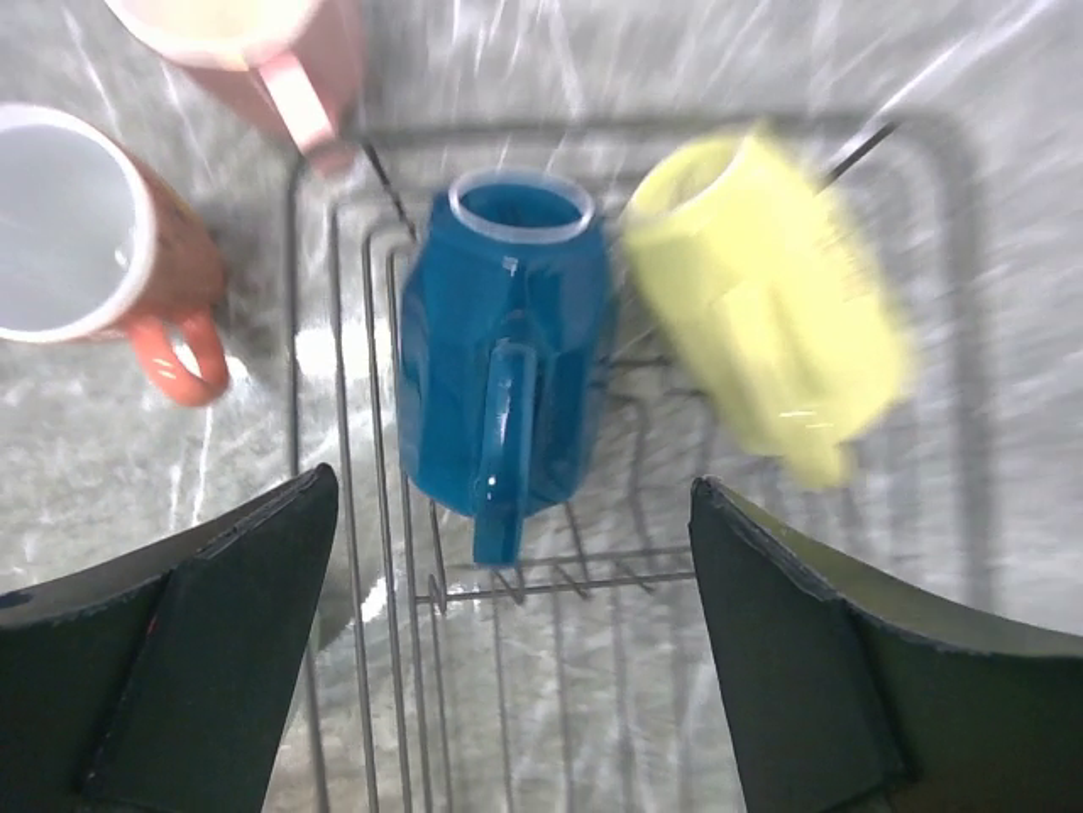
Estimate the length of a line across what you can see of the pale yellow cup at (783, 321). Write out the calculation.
True size ≈ 12.8 cm
Edges: (677, 150), (855, 438)
Size in pixels = √((855 - 677)² + (438 - 150)²) = 339 px
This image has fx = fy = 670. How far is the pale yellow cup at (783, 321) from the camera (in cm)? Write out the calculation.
Depth = focal length · true size / size in pixels = 670 · 12.8 / 339 = 25.3 cm
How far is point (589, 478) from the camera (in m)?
0.35
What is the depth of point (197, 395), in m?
0.26
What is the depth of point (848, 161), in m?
0.36
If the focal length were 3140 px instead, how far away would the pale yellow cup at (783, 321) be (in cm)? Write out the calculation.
Depth = focal length · true size / size in pixels = 3140 · 12.8 / 339 = 118.6 cm
